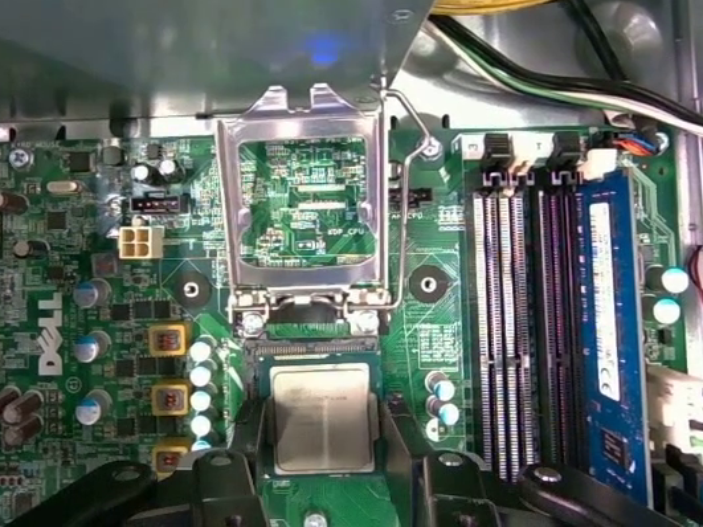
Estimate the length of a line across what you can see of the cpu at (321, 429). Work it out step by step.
True size: about 3.3 cm
Edge pixels: (319, 364), (324, 473)
Size in pixels = sqrt((324 - 319)^2 + (473 - 364)^2) = 109 px
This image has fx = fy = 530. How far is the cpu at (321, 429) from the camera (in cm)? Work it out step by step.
Depth = focal length * true size / size in pixels = 530 * 3.3 / 109 = 16.0 cm
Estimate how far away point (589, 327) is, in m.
0.15
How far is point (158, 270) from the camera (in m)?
0.17
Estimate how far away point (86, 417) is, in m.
0.16
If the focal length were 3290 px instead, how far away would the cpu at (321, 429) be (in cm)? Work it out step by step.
Depth = focal length * true size / size in pixels = 3290 * 3.3 / 109 = 99.6 cm
